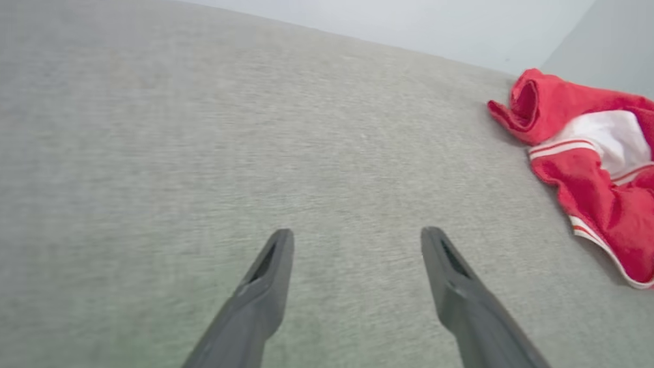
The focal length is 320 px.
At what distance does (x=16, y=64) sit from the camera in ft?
0.647

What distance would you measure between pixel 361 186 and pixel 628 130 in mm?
269

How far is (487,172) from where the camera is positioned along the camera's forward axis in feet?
0.811

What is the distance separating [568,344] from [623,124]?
0.714ft

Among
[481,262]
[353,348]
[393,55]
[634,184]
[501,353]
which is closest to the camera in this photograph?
[501,353]

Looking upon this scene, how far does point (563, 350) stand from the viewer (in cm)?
17.7

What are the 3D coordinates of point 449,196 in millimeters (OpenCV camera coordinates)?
(85, 9, 219)

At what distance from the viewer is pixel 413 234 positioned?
0.190 metres

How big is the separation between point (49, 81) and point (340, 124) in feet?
0.569

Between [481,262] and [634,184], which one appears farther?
[634,184]

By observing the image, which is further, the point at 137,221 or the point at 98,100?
the point at 98,100

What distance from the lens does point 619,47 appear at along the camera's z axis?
74.6 centimetres

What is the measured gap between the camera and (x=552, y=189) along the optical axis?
0.260 meters

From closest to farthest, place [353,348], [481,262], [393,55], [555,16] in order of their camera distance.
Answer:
[353,348] < [481,262] < [393,55] < [555,16]

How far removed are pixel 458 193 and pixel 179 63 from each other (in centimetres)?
21.5

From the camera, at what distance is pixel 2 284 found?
128mm

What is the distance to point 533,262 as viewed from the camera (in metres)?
0.205

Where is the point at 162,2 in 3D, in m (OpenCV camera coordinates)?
(-0.138, -0.153, 0.284)

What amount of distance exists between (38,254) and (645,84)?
4.570ft

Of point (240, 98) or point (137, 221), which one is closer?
point (137, 221)

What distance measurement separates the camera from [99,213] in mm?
154

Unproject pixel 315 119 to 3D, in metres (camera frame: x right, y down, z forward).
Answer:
(-0.008, -0.045, 0.230)

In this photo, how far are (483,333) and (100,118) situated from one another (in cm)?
20.9
